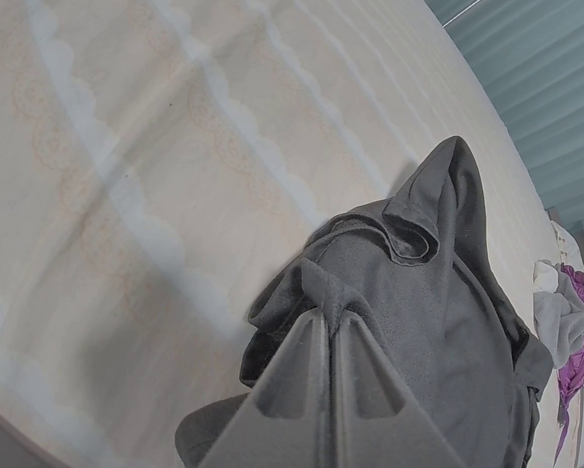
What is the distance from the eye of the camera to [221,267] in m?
0.123

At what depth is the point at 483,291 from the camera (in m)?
0.238

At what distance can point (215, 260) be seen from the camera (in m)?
0.122

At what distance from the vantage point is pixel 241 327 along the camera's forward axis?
12.2cm

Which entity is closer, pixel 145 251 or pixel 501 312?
pixel 145 251

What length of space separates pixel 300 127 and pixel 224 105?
0.055 meters

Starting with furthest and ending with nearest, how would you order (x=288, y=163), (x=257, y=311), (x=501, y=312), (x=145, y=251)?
(x=501, y=312) > (x=288, y=163) > (x=257, y=311) > (x=145, y=251)

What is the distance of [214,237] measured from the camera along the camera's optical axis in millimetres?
124

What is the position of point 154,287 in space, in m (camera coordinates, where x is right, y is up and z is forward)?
(-0.057, -0.023, 0.106)

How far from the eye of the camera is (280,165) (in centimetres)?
15.3

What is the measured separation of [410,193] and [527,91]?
1.523 meters

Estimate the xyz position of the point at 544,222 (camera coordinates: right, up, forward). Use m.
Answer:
(1.050, -0.005, 0.813)

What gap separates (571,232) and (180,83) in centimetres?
224.4

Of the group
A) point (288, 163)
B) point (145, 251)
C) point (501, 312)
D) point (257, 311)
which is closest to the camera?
point (145, 251)

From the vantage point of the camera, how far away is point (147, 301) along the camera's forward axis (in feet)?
0.338

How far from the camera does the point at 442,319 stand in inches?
7.02

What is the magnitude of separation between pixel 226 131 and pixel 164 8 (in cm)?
9.8

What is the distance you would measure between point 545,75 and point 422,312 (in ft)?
5.197

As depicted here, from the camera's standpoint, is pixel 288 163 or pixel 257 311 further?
pixel 288 163

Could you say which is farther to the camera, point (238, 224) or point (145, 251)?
point (238, 224)

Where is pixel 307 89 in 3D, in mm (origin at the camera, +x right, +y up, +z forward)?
(10, 110, 182)

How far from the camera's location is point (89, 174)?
97 mm

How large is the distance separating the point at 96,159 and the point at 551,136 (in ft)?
5.912
